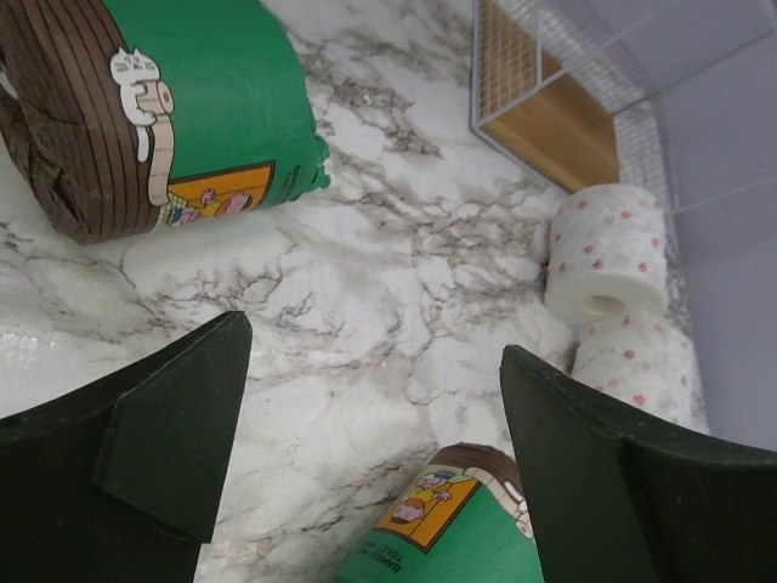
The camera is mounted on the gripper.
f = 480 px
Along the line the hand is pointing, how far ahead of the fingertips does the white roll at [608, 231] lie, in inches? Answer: Approximately 10.2 inches.
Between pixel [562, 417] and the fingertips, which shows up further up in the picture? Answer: The fingertips are further up in the picture.
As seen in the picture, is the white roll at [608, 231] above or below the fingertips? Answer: The white roll at [608, 231] appears above the fingertips in the picture.
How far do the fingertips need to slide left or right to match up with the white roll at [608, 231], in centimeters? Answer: 21.5 centimeters to the right, approximately.
